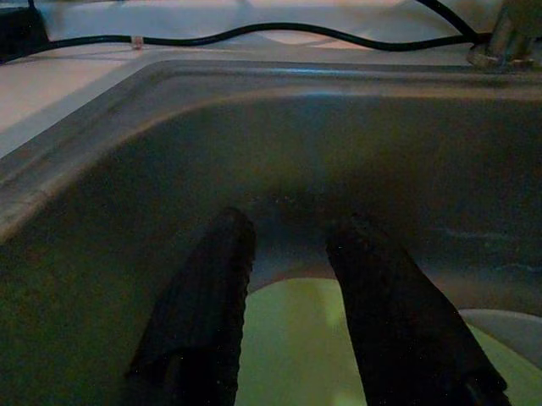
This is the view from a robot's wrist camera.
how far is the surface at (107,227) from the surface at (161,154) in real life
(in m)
They're about 0.052 m apart.
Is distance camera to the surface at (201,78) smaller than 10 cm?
no
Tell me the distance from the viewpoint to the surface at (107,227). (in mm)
Close to 161 mm.
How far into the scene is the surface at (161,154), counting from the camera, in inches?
It's roughly 7.6 in from the lens.
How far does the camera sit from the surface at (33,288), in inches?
Looks like 5.0 in.
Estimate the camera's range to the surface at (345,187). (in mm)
Maybe 249 mm.
